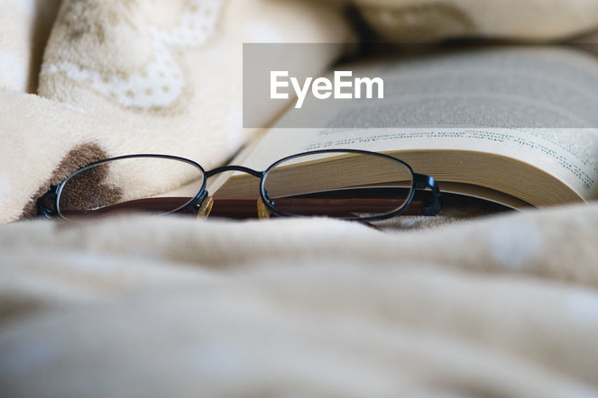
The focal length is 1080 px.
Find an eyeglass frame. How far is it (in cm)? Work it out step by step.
Position in the image: (263, 198)
Opposite edges: (49, 188), (437, 188)
Apparent size = 437 - 49 = 388 px
Actual size ≈ 12.7 cm
Distance = focal length * actual size / apparent size = 1080 * 12.7 / 388 = 35.4 cm
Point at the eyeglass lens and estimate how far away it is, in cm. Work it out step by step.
Position in the image: (338, 185)
Opposite edges: (263, 185), (412, 185)
Apparent size = 412 - 263 = 149 px
Actual size ≈ 5.0 cm
Distance = focal length * actual size / apparent size = 1080 * 5.0 / 149 = 36.2 cm
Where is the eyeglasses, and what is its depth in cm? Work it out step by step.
Position in the image: (275, 191)
Opposite edges: (36, 202), (437, 188)
Apparent size = sqrt((437 - 36)^2 + (202 - 188)^2) = 401 px
Actual size ≈ 13.4 cm
Distance = focal length * actual size / apparent size = 1080 * 13.4 / 401 = 36.1 cm
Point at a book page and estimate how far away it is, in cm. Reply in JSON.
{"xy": [477, 112], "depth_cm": 39.4}
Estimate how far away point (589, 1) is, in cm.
46.4
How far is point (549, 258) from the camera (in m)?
0.256
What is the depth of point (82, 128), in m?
0.348
